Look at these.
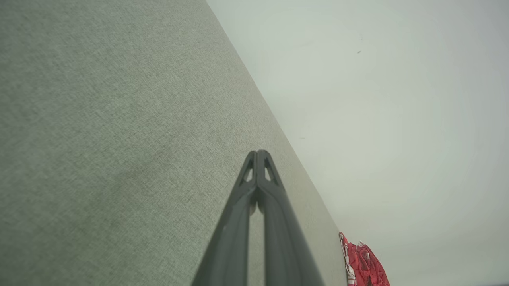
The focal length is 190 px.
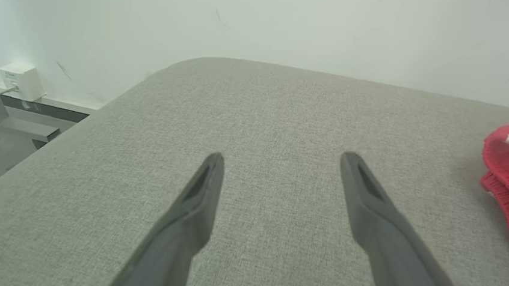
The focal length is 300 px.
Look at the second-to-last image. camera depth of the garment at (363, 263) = 0.557 metres
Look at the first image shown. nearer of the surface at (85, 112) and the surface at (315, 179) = the surface at (85, 112)
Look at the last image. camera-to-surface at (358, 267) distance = 0.182 metres
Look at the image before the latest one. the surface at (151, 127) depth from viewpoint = 0.171 metres
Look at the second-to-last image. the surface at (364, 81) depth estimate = 0.554 metres
